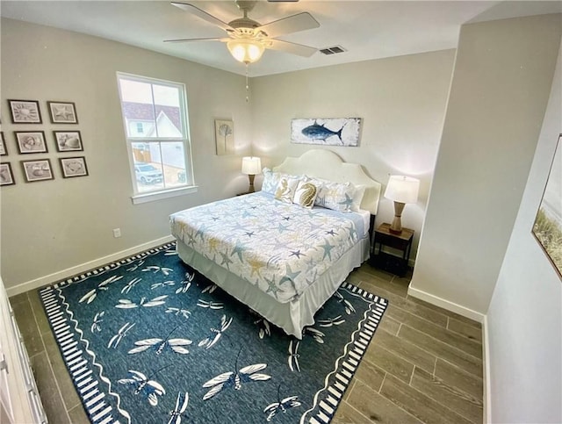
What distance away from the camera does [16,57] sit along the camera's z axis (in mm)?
2154

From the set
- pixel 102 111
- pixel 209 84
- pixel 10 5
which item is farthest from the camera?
pixel 209 84

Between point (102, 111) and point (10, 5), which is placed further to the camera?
point (102, 111)

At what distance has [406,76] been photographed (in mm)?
2832

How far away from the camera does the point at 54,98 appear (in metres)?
2.40

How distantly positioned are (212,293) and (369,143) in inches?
105

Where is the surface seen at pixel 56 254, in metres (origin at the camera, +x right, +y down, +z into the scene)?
(-2.44, 0.46, 2.67)

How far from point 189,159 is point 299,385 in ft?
10.5

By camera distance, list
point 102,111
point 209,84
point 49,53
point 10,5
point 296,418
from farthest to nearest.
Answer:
point 209,84, point 102,111, point 49,53, point 10,5, point 296,418

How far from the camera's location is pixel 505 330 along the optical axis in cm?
160

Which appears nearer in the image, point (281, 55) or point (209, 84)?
point (281, 55)

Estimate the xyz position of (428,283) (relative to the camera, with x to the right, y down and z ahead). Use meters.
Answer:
(1.51, 0.74, 2.51)

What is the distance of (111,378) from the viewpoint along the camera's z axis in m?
1.68

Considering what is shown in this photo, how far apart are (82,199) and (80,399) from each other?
2.02 meters

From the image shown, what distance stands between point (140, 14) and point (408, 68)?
8.96ft

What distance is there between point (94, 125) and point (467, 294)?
4205mm

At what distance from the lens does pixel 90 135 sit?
269 centimetres

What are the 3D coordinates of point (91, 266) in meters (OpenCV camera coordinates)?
(-2.26, 0.65, 2.92)

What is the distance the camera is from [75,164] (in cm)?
262

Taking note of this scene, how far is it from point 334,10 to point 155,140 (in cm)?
259

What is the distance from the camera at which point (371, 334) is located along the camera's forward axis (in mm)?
2094

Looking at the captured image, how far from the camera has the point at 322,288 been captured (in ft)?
7.61
